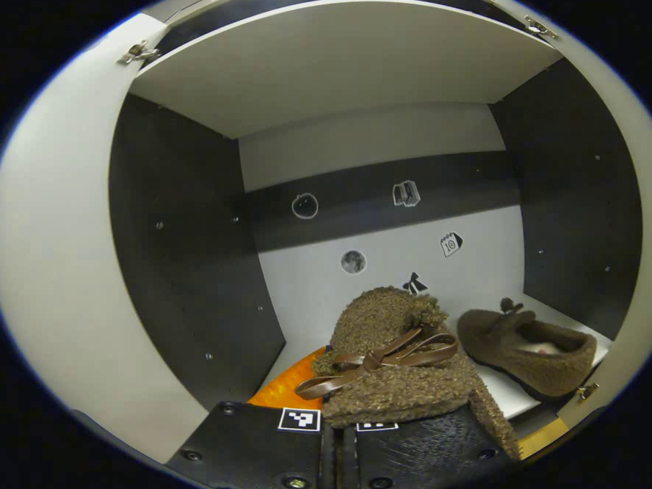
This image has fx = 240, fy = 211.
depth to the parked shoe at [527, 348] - 150 millimeters
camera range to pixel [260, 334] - 339 millimeters
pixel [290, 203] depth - 374 millimeters
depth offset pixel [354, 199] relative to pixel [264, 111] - 82 millimeters
